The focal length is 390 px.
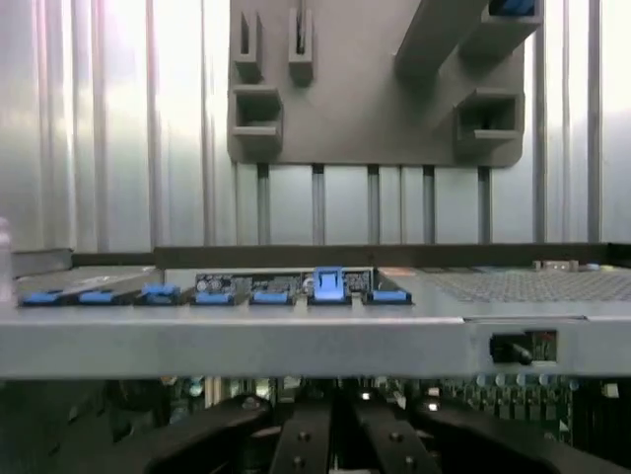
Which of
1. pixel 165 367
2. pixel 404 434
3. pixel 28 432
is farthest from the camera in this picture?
pixel 28 432

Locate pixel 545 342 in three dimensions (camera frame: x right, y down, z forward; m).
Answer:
(0.067, 0.029, 0.111)

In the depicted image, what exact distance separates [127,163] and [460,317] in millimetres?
253

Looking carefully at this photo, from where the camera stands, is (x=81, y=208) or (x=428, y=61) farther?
(x=81, y=208)

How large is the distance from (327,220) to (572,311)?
0.589ft

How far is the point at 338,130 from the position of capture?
0.901ft

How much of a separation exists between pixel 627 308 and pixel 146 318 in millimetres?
149

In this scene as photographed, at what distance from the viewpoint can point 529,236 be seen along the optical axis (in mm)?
278

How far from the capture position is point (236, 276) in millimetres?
265

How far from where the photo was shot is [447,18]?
19.6cm

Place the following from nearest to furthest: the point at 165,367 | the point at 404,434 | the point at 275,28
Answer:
the point at 404,434 → the point at 165,367 → the point at 275,28

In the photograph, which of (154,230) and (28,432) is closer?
(28,432)

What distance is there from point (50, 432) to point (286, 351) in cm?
12.4

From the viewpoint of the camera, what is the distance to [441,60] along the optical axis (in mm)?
252

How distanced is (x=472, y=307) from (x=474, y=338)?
0.058ft

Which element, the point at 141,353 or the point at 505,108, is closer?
the point at 141,353

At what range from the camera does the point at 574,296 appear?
0.483 ft

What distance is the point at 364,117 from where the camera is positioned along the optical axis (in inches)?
10.79

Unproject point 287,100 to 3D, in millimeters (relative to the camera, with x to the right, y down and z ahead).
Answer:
(-19, -100, 274)

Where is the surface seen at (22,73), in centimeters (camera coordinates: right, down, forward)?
(-20.8, -12.0, 27.4)

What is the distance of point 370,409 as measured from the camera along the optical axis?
0.101 meters

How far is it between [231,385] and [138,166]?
0.167 metres

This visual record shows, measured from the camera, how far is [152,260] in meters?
0.274
